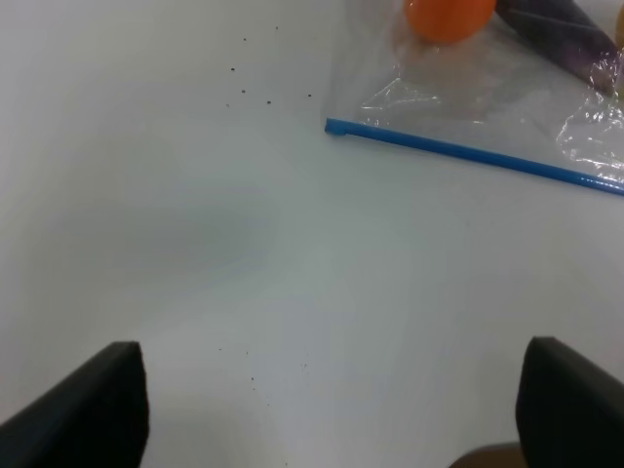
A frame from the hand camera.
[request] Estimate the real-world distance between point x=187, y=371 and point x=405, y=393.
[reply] about 130 mm
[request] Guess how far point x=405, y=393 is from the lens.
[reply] about 352 mm
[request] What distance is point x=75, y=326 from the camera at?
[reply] about 365 mm
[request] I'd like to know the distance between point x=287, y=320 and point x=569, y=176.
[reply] about 231 mm
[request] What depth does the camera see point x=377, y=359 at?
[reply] about 361 mm
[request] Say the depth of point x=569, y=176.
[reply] about 431 mm
